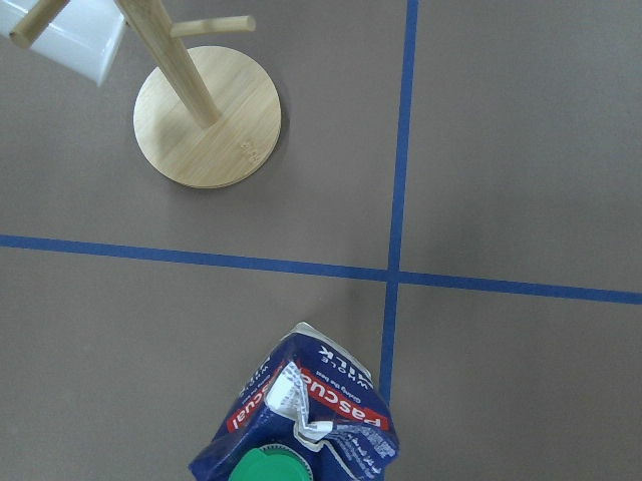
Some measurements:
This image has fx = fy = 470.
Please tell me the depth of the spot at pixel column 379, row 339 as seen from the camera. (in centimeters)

39 cm

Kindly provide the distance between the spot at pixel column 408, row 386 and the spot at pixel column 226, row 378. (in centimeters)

15 cm

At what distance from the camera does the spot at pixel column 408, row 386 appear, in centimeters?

39 cm

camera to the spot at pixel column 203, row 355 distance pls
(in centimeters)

39 cm

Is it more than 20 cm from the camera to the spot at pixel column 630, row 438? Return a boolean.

True

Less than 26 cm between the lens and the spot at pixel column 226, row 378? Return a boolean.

False

